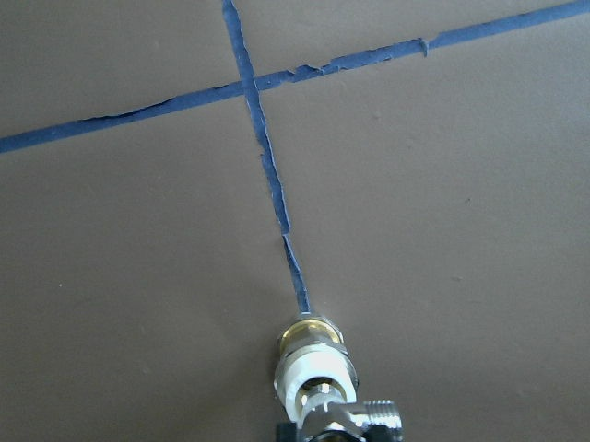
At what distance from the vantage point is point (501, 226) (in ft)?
0.996

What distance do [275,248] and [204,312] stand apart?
0.066 m

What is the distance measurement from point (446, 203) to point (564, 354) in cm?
13.8

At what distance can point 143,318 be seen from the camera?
29.1cm

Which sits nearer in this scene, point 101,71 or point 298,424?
point 298,424

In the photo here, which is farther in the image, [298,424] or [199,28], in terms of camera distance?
[199,28]

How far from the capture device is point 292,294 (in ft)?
0.970

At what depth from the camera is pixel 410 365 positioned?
0.982 feet

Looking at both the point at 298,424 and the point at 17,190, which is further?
the point at 17,190

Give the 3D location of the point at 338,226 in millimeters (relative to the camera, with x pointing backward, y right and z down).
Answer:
(-298, 30, 5)

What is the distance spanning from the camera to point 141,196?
0.292 meters

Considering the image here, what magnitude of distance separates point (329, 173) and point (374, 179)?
32 millimetres

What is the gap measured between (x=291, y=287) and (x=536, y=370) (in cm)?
18.5

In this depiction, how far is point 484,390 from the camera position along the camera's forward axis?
30.1 centimetres

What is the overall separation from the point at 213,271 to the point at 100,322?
0.083 metres

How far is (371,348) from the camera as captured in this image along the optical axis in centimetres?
29.8

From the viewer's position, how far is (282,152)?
0.973 ft

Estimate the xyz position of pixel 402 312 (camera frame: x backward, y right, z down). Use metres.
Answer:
(-0.299, 0.075, 0.065)

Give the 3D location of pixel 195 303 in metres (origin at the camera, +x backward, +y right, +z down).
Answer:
(-0.292, -0.069, 0.058)

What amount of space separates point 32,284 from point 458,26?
34.6 cm

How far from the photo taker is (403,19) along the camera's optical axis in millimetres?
302
